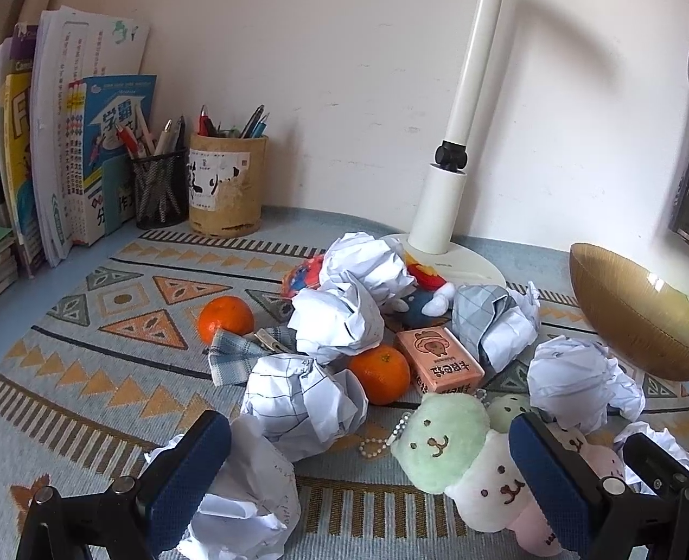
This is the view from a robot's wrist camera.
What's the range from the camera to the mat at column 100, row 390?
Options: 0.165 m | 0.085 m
0.165 m
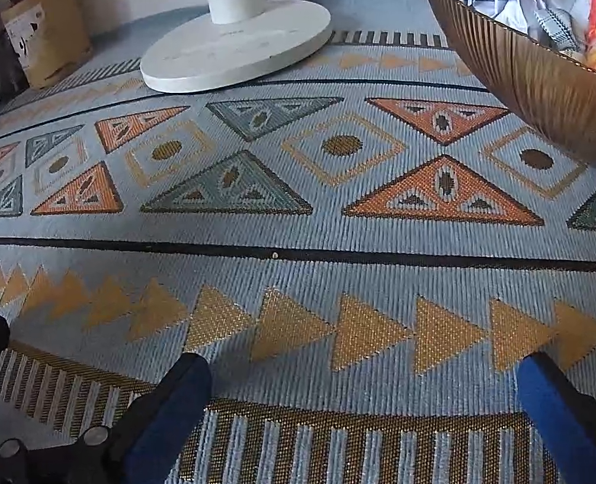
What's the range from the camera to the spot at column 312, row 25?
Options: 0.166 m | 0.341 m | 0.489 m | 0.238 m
0.238 m
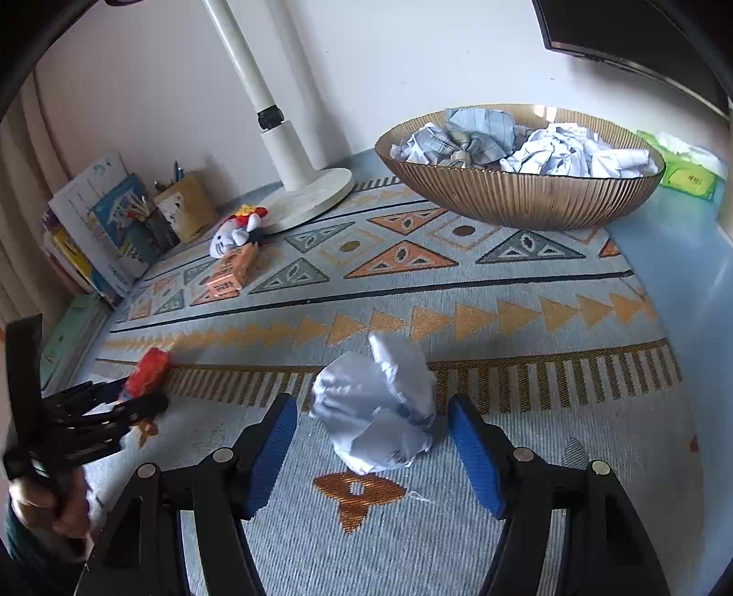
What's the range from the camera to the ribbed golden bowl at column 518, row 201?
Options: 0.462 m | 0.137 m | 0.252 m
0.137 m
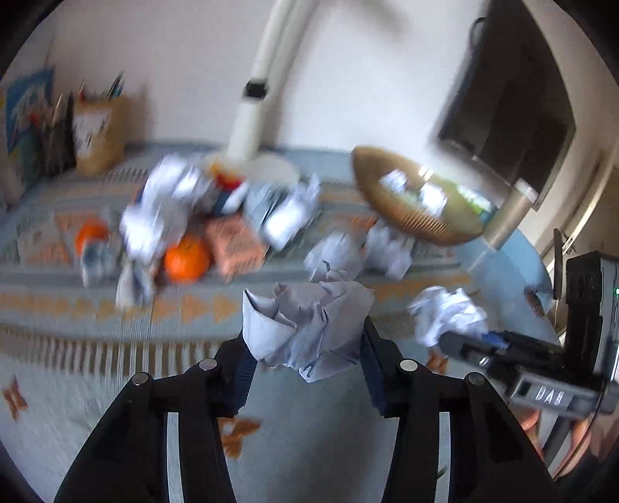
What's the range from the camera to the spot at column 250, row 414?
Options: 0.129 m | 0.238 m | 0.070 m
0.129 m
